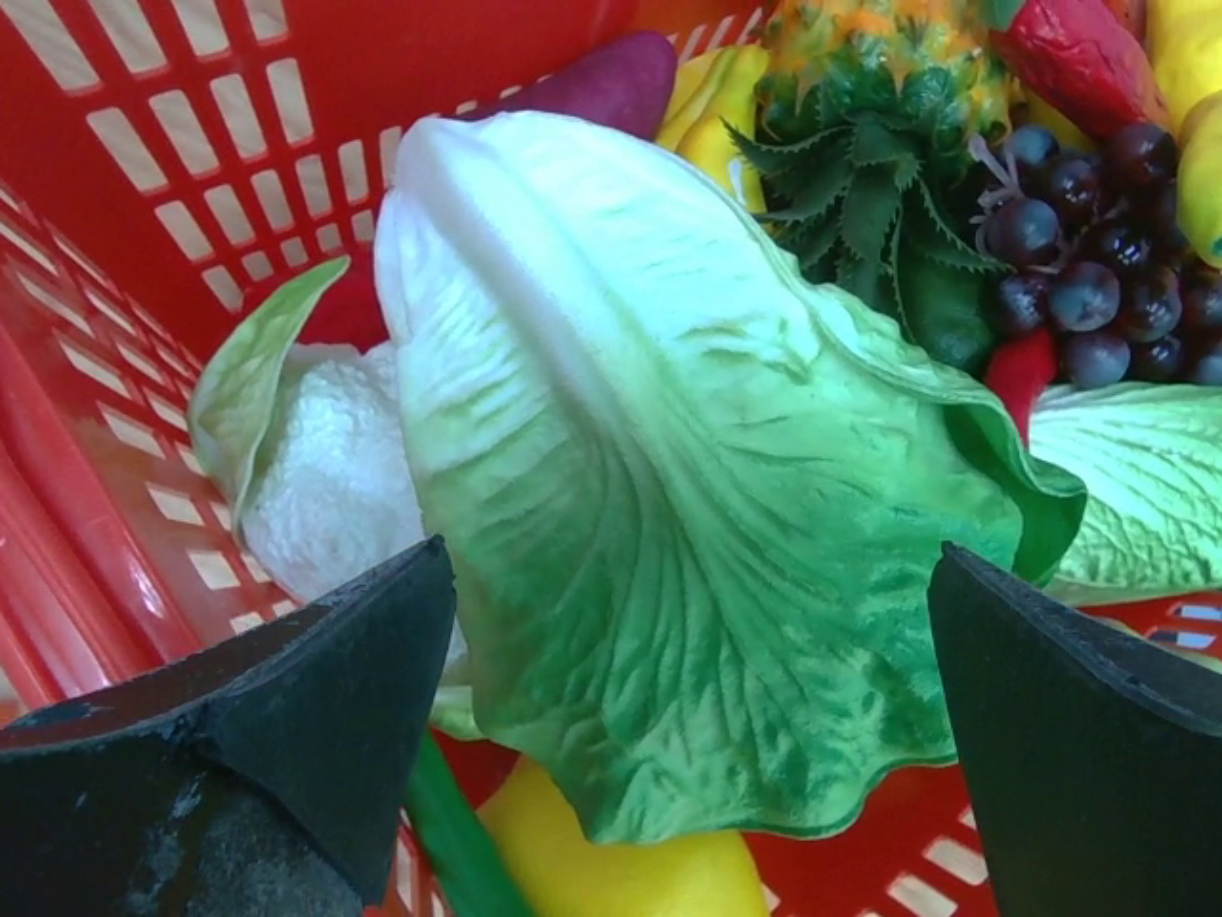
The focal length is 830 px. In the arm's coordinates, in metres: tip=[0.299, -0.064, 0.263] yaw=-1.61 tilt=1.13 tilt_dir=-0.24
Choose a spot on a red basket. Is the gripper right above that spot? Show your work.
Red basket: at (134, 148)
Going straight down, the gripper lands at: (675, 565)
Error right in the picture ≈ -0.121 m
Error up in the picture ≈ 0.115 m
Picture right, in the arm's axes = (cos(yaw), sin(yaw)) = (cos(-1.61), sin(-1.61)) = (-0.039, -0.999)
Picture up, in the arm's axes = (-sin(yaw), cos(yaw)) = (0.999, -0.039)
Move = error right × picture right + error up × picture up = -0.121 × (-0.039, -0.999) + 0.115 × (0.999, -0.039) = (0.120, 0.116) m
New position = tip + move = (0.299, -0.064) + (0.120, 0.116) = (0.419, 0.052) m
Length of the move = √(0.120² + 0.116²) = 0.167 m
Lined up (within 0.02 m)? 0.167 ≥ 0.02, so no
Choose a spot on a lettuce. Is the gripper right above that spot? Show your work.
Lettuce: at (703, 463)
Going straight down, the gripper lands at: (675, 565)
Error right in the picture ≈ 0.002 m
Error up in the picture ≈ 0.019 m
Picture right, in the arm's axes = (cos(yaw), sin(yaw)) = (cos(-1.61), sin(-1.61)) = (-0.039, -0.999)
Picture up, in the arm's axes = (-sin(yaw), cos(yaw)) = (0.999, -0.039)
Move = error right × picture right + error up × picture up = 0.002 × (-0.039, -0.999) + 0.019 × (0.999, -0.039) = (0.019, -0.003) m
New position = tip + move = (0.299, -0.064) + (0.019, -0.003) = (0.318, -0.067) m
Length of the move = √(0.019² + (-0.003)²) = 0.019 m
Lined up (within 0.02 m)? 0.019 < 0.02, so yes
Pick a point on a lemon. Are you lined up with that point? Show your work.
Lemon: at (686, 877)
Going straight down, the gripper lands at: (675, 565)
Error right in the picture ≈ 0.027 m
Error up in the picture ≈ -0.072 m
Picture right, in the arm's axes = (cos(yaw), sin(yaw)) = (cos(-1.61), sin(-1.61)) = (-0.039, -0.999)
Picture up, in the arm's axes = (-sin(yaw), cos(yaw)) = (0.999, -0.039)
Move = error right × picture right + error up × picture up = 0.027 × (-0.039, -0.999) + (-0.072) × (0.999, -0.039) = (-0.073, -0.024) m
New position = tip + move = (0.299, -0.064) + (-0.073, -0.024) = (0.226, -0.088) m
Length of the move = √((-0.073)² + (-0.024)²) = 0.077 m
Lined up (within 0.02 m)? 0.077 ≥ 0.02, so no
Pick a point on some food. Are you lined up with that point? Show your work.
Food: at (608, 90)
Going straight down, the gripper lands at: (675, 565)
Error right in the picture ≈ 0.012 m (measured parallel to the ground, though from here the point appears left of the landing spot)
Error up in the picture ≈ 0.173 m
Picture right, in the arm's axes = (cos(yaw), sin(yaw)) = (cos(-1.61), sin(-1.61)) = (-0.039, -0.999)
Picture up, in the arm's axes = (-sin(yaw), cos(yaw)) = (0.999, -0.039)
Move = error right × picture right + error up × picture up = 0.012 × (-0.039, -0.999) + 0.173 × (0.999, -0.039) = (0.172, -0.019) m
New position = tip + move = (0.299, -0.064) + (0.172, -0.019) = (0.471, -0.083) m
Length of the move = √(0.172² + (-0.019)²) = 0.173 m
Lined up (within 0.02 m)? 0.173 ≥ 0.02, so no
